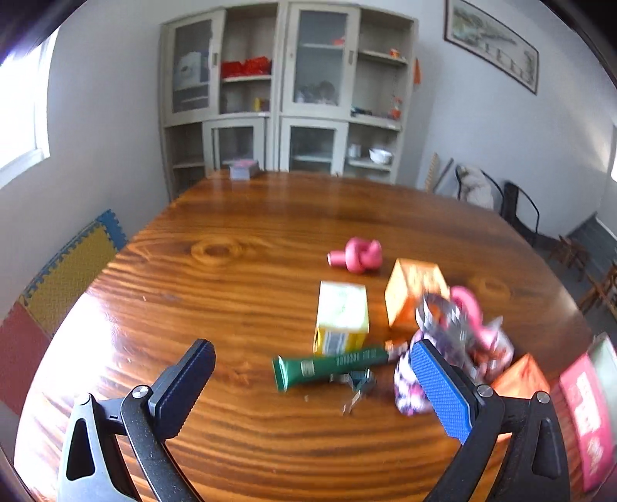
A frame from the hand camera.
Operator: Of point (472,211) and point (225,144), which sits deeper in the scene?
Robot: Point (225,144)
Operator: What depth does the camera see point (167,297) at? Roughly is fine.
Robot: 233 mm
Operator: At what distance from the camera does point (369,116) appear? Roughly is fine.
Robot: 1219 mm
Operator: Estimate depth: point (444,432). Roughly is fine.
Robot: 139 mm
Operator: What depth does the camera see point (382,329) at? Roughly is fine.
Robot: 226 mm
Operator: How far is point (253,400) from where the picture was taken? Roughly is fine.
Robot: 161 mm
